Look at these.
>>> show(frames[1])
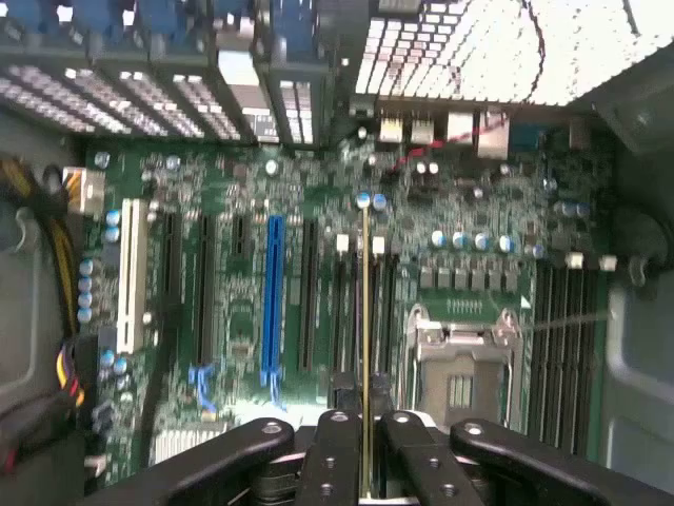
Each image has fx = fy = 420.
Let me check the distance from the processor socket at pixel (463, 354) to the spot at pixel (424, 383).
2.9 centimetres
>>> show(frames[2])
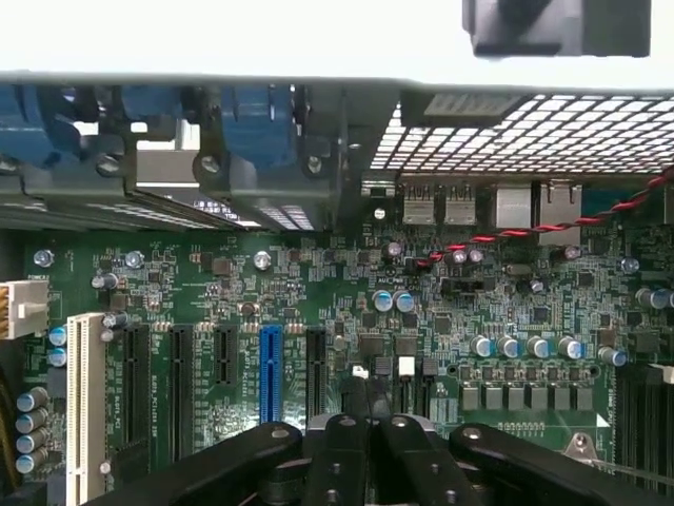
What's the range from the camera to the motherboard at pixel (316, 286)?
19.2 centimetres
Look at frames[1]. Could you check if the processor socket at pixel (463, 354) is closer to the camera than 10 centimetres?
no
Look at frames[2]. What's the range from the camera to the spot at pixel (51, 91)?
6.9 centimetres
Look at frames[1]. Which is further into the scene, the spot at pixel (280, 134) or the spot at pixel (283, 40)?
the spot at pixel (280, 134)
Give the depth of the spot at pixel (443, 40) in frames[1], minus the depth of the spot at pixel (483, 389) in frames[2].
-3.7 centimetres
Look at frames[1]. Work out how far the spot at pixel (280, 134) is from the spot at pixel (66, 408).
17.3 centimetres
